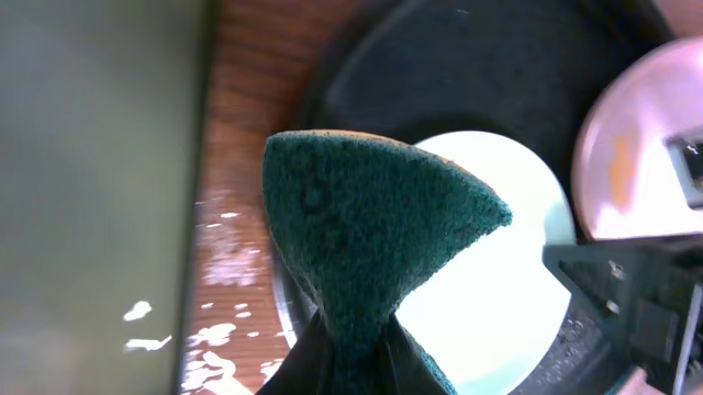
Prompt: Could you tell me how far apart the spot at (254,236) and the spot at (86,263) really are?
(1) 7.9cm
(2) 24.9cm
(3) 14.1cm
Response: 1

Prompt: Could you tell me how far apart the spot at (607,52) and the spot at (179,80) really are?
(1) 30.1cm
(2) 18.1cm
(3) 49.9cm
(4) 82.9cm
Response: 1

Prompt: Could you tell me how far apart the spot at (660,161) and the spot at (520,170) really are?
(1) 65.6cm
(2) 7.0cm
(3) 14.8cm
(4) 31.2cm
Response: 3

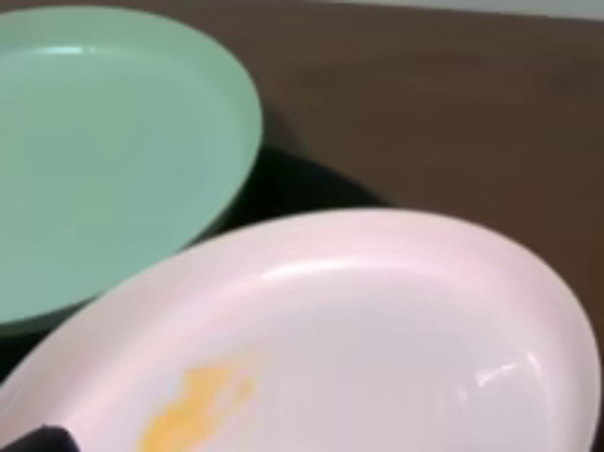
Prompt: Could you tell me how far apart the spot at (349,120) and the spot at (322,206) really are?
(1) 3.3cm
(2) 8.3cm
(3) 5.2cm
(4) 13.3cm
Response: 2

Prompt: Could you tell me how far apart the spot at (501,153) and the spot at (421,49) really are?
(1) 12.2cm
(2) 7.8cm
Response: 1

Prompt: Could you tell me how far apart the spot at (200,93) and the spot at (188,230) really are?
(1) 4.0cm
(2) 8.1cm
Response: 2

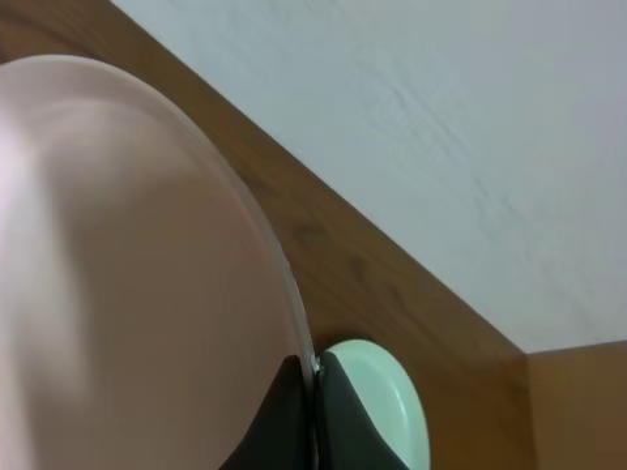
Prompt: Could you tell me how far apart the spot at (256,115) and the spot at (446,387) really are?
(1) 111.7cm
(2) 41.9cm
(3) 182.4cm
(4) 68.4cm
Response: 2

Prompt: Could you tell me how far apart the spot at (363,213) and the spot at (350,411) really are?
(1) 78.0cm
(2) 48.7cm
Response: 2

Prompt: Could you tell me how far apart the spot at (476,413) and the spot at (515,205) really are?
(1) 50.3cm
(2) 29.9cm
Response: 2

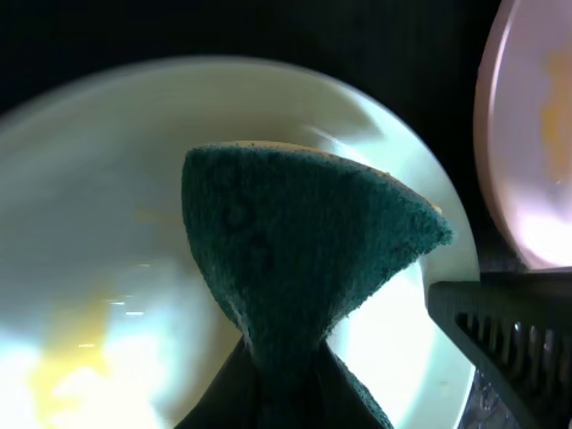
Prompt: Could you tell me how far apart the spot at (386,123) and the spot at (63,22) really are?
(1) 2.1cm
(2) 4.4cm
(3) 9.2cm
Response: 3

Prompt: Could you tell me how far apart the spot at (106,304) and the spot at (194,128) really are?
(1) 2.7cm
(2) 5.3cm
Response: 2

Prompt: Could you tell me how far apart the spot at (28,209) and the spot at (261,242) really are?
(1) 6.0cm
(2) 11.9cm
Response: 1

